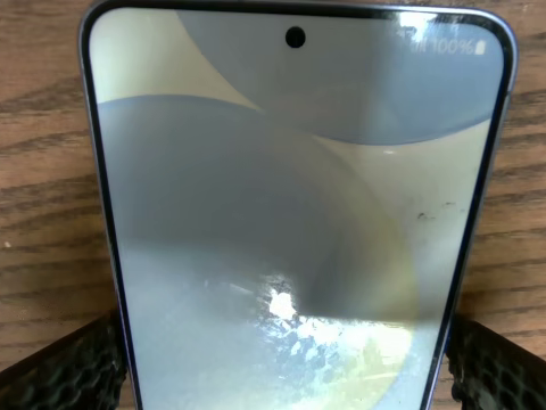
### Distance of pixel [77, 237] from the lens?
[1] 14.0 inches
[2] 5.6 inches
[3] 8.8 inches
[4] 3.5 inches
4

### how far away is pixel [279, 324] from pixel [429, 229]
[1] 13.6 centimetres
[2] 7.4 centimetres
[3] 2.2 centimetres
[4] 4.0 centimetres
4

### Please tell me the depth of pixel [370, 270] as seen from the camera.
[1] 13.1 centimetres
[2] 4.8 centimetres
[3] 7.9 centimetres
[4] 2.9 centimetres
3

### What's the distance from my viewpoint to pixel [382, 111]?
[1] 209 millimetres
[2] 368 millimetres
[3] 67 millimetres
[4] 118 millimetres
3

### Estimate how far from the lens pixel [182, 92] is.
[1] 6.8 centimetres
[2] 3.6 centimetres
1

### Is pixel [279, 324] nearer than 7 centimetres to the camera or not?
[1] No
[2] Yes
1

